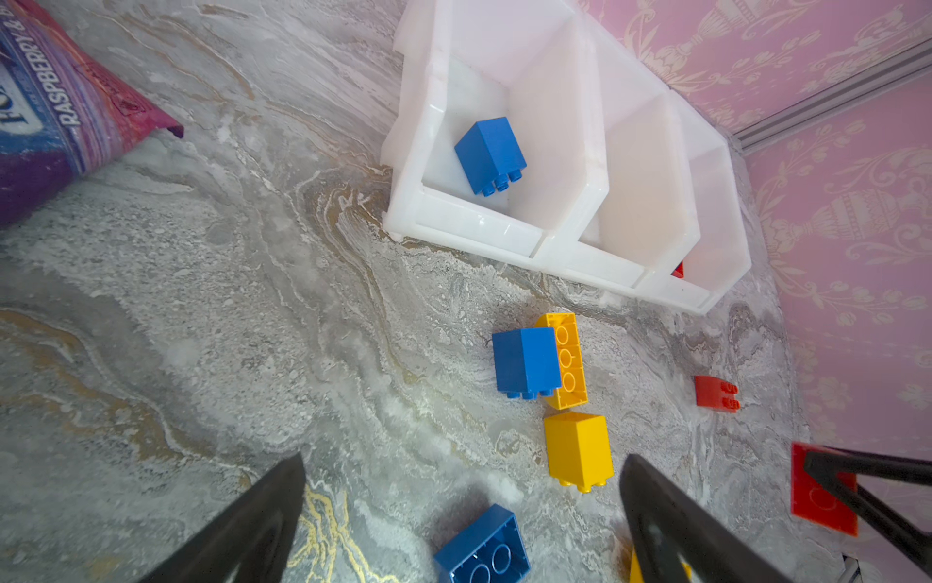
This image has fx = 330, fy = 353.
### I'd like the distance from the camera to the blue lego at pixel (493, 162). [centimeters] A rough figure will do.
Roughly 23 cm

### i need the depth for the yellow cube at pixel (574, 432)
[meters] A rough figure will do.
Roughly 0.22 m

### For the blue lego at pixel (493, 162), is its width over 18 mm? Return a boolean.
True

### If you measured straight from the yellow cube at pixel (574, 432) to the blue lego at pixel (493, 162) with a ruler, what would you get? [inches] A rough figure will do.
Roughly 7 in

